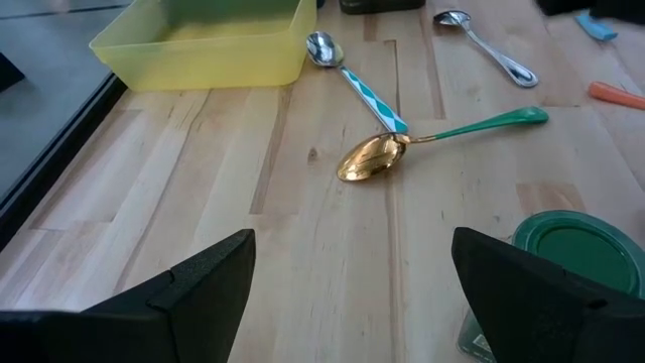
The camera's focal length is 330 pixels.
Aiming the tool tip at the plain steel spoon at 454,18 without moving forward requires 0.151 metres to the right and 0.113 metres up.
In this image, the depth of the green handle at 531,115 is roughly 0.290 metres.
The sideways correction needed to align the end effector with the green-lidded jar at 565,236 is 0.080 metres to the right.
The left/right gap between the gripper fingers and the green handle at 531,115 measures 0.174 metres to the right.
